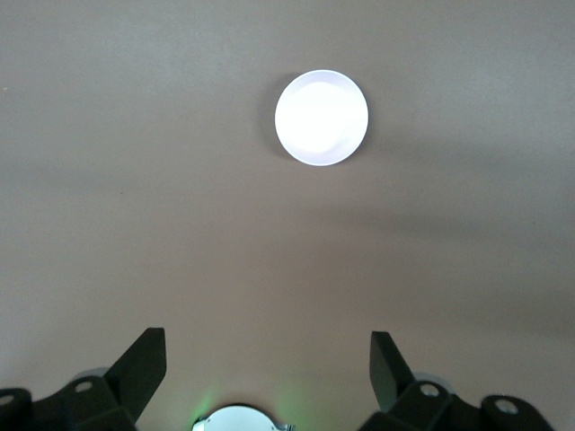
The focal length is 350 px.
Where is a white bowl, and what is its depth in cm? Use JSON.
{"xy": [321, 118], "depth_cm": 48.2}
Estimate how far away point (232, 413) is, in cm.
67.3
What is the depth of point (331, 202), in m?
0.527
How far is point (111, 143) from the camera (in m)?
0.507
